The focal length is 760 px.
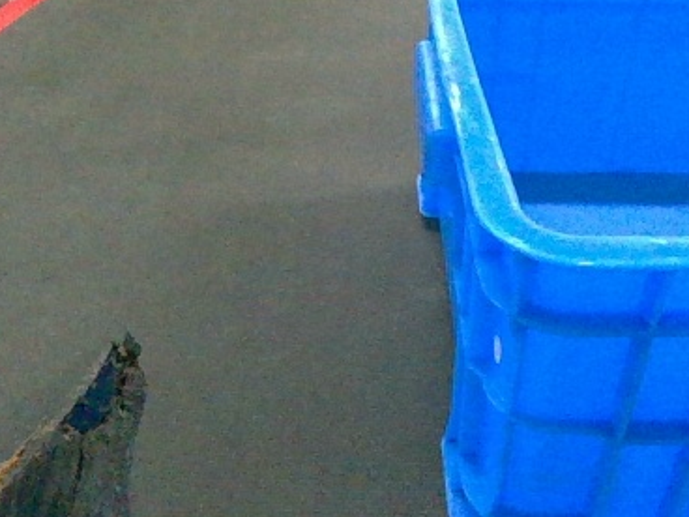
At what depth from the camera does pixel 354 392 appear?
39.7cm

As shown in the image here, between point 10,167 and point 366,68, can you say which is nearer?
point 10,167

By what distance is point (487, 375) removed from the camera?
10.54 inches

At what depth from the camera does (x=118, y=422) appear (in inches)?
3.78

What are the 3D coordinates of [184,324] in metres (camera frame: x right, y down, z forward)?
(-0.091, 0.038, 0.443)

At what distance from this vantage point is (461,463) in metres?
0.32

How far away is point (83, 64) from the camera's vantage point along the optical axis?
0.79 meters

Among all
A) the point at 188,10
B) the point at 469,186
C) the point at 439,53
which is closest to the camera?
the point at 469,186

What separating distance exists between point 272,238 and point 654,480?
1.004 ft

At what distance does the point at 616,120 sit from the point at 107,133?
0.42 metres

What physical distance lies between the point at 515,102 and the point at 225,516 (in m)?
0.33

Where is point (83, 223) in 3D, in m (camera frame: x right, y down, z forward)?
(-0.181, -0.025, 0.535)

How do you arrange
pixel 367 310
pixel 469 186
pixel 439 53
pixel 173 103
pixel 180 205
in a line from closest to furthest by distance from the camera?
pixel 469 186 < pixel 439 53 < pixel 367 310 < pixel 180 205 < pixel 173 103

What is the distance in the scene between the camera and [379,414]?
0.38 metres

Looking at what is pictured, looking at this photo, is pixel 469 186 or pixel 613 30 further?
pixel 613 30

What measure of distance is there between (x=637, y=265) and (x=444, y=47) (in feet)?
0.55

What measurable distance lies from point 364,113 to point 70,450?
2.037 ft

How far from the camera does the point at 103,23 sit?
2.926 ft

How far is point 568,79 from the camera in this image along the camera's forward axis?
506 mm

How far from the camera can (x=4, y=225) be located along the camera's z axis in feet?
1.76

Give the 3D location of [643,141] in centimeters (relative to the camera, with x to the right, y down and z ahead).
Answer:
(21.6, -8.5, 53.2)

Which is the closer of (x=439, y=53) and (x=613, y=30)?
(x=439, y=53)

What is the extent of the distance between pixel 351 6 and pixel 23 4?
1.382 feet
